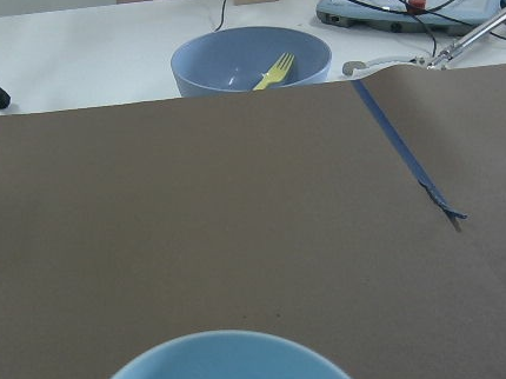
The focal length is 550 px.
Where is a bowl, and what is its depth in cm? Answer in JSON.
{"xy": [226, 60], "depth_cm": 73.6}
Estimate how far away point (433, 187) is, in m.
0.437
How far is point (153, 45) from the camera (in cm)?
96.1
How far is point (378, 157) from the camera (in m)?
0.475
